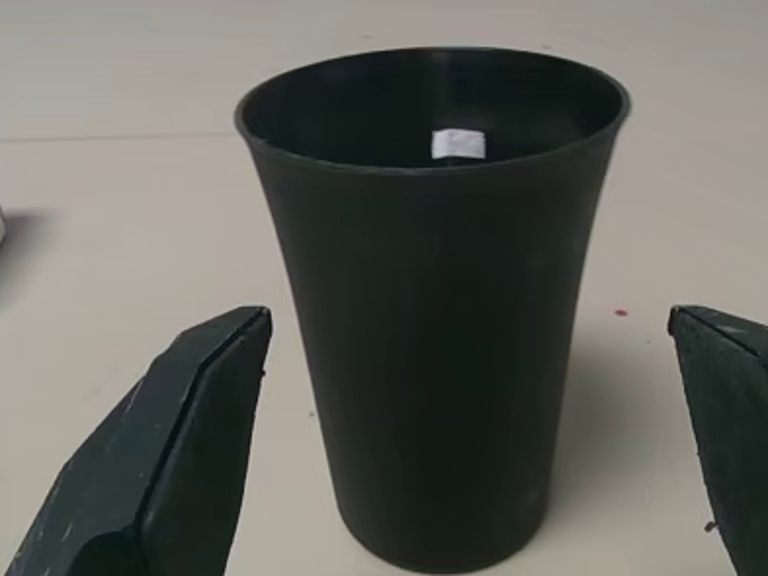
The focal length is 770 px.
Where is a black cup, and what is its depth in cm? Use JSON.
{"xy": [438, 313], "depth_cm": 14.8}
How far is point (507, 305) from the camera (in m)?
0.149
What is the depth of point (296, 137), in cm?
18.2
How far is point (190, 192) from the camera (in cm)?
42.0
